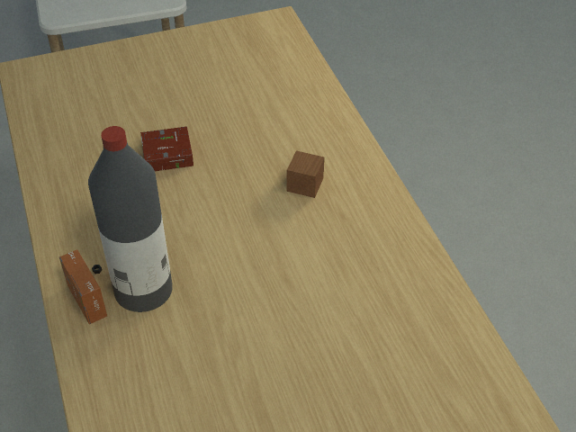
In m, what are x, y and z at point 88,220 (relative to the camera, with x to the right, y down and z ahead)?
(-0.324, 0.008, 1.378)

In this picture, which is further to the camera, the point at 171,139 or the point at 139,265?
the point at 171,139

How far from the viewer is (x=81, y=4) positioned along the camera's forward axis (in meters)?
2.557

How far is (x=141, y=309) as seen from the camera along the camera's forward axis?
1248 mm

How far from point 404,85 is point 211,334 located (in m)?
1.985

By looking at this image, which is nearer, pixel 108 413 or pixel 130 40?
pixel 108 413

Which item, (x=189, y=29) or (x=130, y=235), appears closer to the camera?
(x=130, y=235)

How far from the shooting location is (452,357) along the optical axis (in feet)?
3.941

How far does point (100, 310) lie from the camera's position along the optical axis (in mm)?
1231

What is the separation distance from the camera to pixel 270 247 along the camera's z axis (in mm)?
1342

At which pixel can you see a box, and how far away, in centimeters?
(83, 286), 119.9 centimeters

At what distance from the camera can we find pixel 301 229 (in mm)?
1368

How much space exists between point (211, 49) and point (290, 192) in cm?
43.0

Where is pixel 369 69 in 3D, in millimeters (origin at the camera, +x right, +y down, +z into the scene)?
(297, -534, 3095)

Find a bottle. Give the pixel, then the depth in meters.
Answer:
(130, 224), 1.116 meters

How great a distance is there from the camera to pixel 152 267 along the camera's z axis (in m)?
1.194

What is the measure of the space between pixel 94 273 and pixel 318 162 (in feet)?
1.317

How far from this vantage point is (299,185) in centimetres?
140.7

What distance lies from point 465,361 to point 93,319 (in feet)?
1.767
